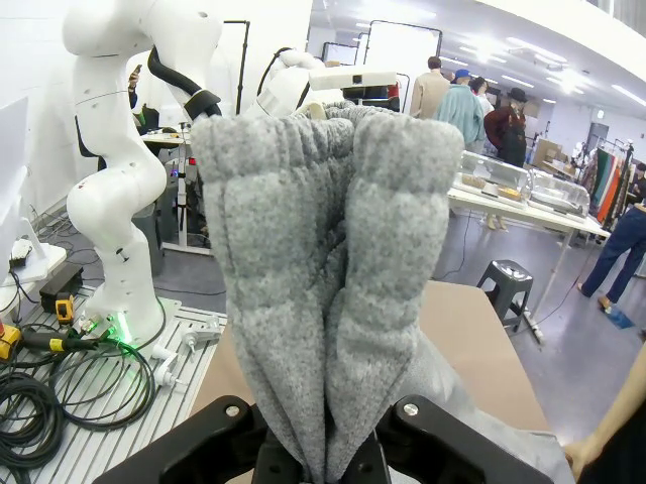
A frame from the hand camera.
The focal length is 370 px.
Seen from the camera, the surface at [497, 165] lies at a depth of six feet.
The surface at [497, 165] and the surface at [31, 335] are seven feet apart.
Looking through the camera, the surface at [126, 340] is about two feet away.
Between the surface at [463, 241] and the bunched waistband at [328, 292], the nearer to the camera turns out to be the bunched waistband at [328, 292].
